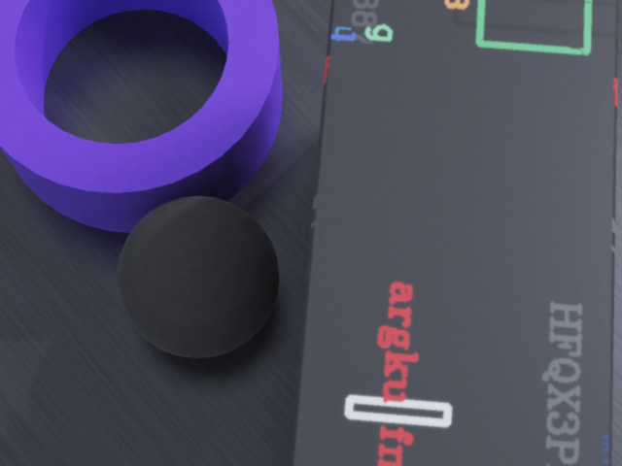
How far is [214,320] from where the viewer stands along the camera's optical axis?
0.402m

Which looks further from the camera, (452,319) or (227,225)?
(227,225)

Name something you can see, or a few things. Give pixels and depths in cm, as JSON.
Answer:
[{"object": "ball", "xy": [197, 277], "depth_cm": 39.8}]

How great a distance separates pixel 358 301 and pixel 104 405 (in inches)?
8.58

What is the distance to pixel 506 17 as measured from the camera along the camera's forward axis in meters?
0.265

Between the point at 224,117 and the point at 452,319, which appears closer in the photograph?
the point at 452,319

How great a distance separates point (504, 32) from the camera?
0.264 meters

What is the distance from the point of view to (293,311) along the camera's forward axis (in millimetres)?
451

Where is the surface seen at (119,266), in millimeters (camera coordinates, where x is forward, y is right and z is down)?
(416, -66, 12)

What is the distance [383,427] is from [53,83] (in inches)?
11.12

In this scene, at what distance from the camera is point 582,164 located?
255mm

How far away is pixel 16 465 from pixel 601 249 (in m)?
0.261

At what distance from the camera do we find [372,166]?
255mm

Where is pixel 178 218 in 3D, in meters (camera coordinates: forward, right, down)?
(0.407, -0.044, -0.005)

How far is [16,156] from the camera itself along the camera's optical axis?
1.372ft

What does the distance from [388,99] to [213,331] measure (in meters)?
0.165

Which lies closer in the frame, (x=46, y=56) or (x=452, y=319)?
(x=452, y=319)

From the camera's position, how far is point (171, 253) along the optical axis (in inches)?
15.73
